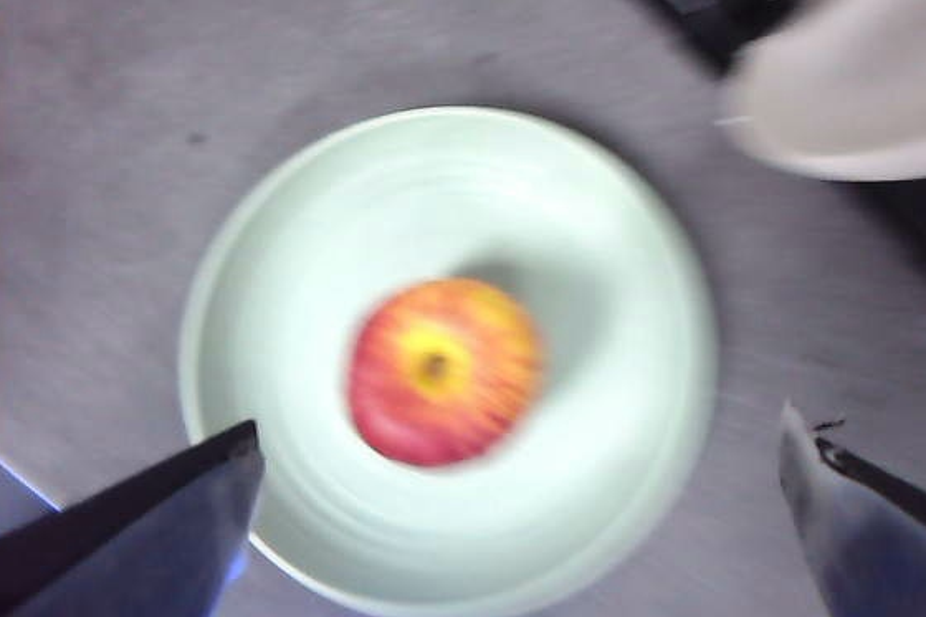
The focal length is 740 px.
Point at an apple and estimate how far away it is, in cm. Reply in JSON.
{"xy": [443, 376], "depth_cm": 24.5}
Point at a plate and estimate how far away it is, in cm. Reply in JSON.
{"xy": [410, 197], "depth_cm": 30.1}
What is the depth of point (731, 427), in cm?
31.6
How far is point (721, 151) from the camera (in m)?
0.31
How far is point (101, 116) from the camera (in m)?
0.30
